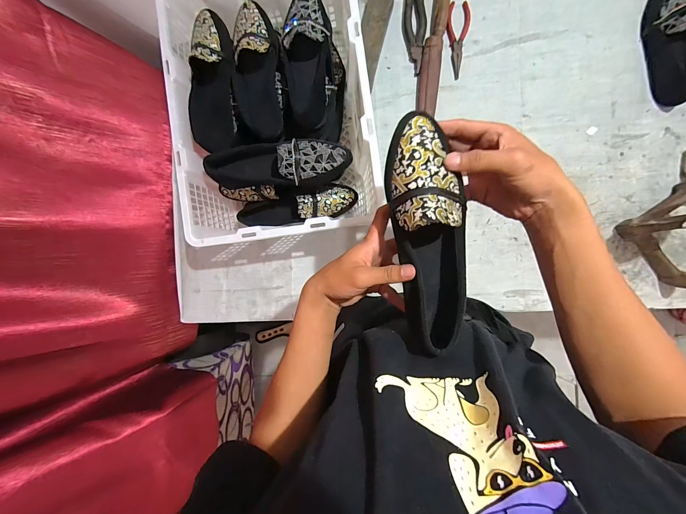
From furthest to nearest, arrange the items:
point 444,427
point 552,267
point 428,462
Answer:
point 552,267, point 444,427, point 428,462

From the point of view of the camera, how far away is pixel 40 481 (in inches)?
19.81

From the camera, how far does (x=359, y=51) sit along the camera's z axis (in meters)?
0.490

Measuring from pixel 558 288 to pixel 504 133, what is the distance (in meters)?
0.172

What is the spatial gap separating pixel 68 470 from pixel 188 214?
51.2 cm

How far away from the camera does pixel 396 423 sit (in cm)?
22.3

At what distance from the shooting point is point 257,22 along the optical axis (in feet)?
1.681

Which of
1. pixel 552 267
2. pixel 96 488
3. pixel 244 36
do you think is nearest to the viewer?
pixel 552 267

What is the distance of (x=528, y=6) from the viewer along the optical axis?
0.606 meters

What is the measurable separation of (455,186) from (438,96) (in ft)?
1.376

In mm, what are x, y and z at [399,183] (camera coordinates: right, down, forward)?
(58, -75, 306)

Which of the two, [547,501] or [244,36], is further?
[244,36]

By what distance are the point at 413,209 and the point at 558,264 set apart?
0.165 metres

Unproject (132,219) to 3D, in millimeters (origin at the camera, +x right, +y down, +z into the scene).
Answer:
(-451, -81, 638)

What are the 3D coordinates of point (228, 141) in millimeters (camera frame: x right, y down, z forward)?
(-208, -211, 543)

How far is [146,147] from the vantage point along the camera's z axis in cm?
65.5

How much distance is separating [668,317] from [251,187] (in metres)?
1.634

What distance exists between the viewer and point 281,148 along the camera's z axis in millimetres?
498

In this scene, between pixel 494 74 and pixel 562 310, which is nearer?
pixel 562 310

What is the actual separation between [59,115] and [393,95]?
63.6 centimetres

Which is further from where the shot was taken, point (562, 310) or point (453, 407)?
point (562, 310)

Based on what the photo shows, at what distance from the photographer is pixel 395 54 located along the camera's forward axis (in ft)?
2.094

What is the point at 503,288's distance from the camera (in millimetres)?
605
